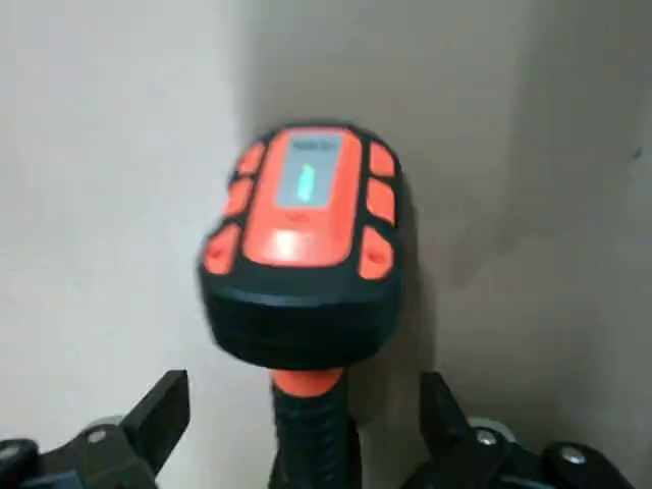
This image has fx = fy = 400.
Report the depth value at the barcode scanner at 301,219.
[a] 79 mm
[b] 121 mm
b
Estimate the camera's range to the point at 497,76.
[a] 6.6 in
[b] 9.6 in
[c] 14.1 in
a
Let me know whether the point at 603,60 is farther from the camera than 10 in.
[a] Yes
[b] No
b
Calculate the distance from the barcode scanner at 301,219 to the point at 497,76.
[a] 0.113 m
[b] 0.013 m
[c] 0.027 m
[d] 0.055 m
a
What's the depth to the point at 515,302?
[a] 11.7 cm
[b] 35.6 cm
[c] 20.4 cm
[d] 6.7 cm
c
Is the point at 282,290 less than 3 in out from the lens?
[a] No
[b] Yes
a
